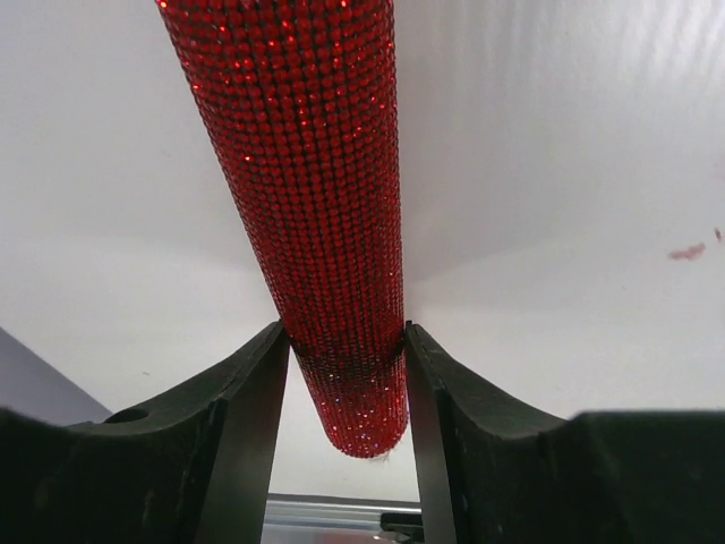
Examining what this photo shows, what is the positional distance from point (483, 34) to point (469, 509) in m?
0.096

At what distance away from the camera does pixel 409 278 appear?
0.162 m

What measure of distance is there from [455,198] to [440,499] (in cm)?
8.5

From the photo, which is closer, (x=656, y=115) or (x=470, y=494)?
(x=470, y=494)

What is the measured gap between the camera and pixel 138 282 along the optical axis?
0.182 metres

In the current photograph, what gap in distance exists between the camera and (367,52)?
0.075 meters

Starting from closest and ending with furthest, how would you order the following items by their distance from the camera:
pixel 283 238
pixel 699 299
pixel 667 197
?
pixel 283 238 → pixel 667 197 → pixel 699 299

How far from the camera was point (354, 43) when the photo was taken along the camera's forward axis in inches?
2.84

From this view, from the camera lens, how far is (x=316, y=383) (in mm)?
149

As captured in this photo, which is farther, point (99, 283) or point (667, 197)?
point (99, 283)

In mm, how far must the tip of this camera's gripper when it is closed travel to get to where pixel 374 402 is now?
26

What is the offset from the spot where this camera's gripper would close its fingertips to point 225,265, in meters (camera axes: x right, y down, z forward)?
(-0.046, -0.023, 0.019)

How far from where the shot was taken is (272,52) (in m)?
0.069

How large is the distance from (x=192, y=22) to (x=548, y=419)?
8.6cm

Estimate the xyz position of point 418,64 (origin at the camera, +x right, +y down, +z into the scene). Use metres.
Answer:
(0.013, -0.051, 0.105)

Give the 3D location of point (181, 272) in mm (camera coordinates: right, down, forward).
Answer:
(-72, -2, 174)

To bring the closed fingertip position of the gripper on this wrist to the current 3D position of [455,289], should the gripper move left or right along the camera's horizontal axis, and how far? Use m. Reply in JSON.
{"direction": "right", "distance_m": 0.040}

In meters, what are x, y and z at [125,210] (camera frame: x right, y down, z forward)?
(-0.083, -0.023, 0.151)

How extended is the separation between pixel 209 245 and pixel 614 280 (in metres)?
0.143

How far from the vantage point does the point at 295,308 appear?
0.118 meters

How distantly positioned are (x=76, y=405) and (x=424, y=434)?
1.000 feet

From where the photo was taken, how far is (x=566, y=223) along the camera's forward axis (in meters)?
0.136

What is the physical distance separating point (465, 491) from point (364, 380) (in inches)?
3.31

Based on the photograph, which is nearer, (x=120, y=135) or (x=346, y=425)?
(x=120, y=135)

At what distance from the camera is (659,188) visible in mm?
123

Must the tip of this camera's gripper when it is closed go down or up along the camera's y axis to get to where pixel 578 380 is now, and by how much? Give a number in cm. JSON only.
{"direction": "down", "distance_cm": 2.8}

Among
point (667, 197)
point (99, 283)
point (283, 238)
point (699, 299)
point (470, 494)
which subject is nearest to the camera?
point (470, 494)
